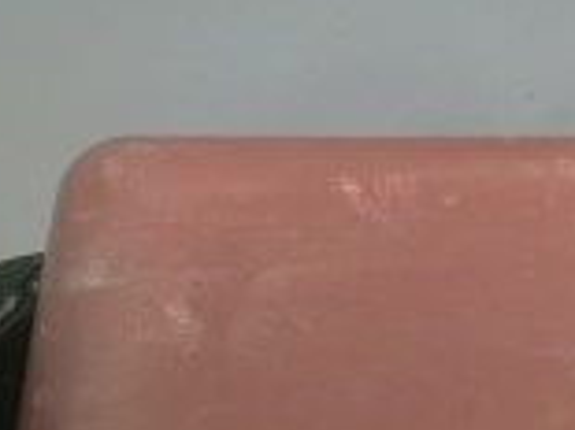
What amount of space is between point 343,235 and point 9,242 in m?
0.09

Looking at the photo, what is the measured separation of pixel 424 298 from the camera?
7.3 centimetres

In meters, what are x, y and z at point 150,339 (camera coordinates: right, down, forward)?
(-0.012, 0.011, 0.073)

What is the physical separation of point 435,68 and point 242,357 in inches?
4.35

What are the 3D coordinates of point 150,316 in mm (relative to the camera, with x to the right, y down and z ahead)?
(-13, 9, 75)

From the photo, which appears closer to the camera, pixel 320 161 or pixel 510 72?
pixel 320 161

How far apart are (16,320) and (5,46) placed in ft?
0.36

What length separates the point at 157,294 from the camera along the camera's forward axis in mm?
75

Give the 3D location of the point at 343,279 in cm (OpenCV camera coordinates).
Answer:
(0.5, 0.6, 7.5)

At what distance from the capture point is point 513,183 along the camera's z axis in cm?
7.9

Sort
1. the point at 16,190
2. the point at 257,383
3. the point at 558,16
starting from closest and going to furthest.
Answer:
the point at 257,383, the point at 16,190, the point at 558,16

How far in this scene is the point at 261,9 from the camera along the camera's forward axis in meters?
0.18

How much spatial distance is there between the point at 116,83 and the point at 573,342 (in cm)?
11.9

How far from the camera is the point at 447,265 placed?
0.07 m

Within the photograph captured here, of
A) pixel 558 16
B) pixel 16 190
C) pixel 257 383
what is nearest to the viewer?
pixel 257 383

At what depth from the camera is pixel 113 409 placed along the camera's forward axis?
0.232 ft

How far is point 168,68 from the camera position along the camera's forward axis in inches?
6.63

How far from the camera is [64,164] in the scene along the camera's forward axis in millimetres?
156

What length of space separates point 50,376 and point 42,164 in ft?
0.29

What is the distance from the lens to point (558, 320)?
0.237ft

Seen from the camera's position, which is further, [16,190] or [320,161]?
[16,190]

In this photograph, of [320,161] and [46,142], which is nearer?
[320,161]
